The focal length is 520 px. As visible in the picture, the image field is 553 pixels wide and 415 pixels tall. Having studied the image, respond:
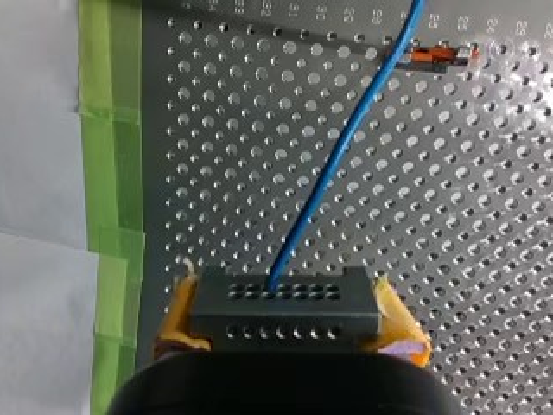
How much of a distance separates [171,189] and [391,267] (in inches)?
7.59

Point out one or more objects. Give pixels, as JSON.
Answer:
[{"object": "grey connector", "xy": [284, 300]}, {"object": "blue cable", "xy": [341, 146]}, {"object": "orange-tipped clip", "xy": [438, 57]}]

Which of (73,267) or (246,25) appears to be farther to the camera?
(73,267)

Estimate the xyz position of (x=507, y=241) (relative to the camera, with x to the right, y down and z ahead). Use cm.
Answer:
(18.2, 2.7, 41.0)

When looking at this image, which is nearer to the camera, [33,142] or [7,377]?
[33,142]

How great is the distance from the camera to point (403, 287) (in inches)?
17.00

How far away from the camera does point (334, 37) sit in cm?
38.7

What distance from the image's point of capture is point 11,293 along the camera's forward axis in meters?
0.487

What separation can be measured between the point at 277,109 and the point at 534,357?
296 millimetres

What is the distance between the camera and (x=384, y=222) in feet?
1.371

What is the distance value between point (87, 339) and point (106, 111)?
0.708 ft

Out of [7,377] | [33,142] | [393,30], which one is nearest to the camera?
[393,30]

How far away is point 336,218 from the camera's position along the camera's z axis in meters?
0.426

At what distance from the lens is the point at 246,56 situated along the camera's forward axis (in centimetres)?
39.6

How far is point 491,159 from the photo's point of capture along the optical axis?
0.394 metres

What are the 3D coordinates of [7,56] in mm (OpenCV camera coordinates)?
(-215, -121, 422)

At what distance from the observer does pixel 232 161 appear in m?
0.419

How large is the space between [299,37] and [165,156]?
14.2 centimetres
